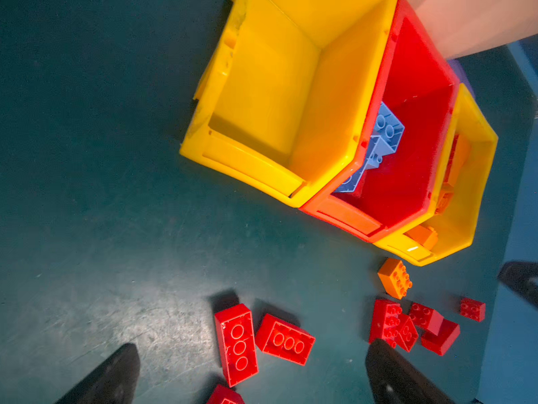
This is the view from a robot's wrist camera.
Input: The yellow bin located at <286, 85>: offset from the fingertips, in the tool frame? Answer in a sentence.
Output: Move the gripper 41 millimetres right, 98 millimetres up and 205 millimetres forward.
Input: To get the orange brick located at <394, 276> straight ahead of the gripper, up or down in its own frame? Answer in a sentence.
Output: Move the gripper down.
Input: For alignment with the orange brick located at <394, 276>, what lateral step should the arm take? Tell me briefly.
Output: Just about 206 millimetres right.
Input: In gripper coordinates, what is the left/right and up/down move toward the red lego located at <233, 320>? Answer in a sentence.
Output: In the gripper's frame, pointing the fingers straight at the red lego located at <233, 320> calls for a shift of 15 millimetres left and 91 millimetres down.
